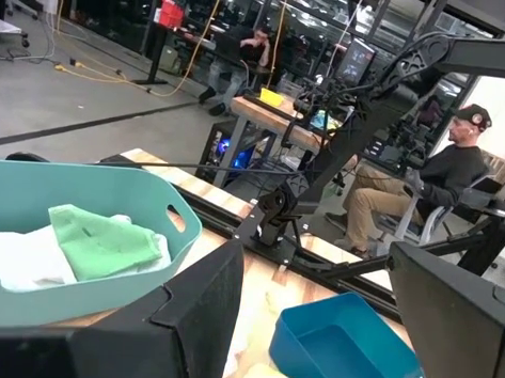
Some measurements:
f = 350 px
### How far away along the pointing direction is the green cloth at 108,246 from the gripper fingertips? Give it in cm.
29.3

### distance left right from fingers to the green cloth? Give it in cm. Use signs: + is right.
-24.2

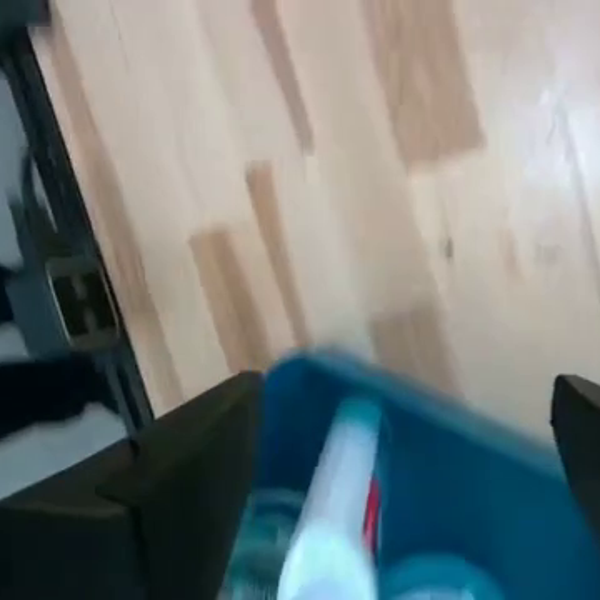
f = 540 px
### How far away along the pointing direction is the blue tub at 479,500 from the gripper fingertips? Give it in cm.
16.6

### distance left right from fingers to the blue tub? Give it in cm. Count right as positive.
6.1

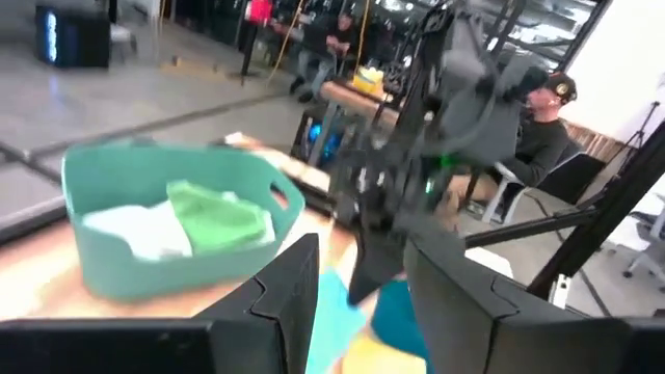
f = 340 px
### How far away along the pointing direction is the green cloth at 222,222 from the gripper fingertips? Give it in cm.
32.0

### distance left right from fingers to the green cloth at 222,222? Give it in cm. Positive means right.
-16.4

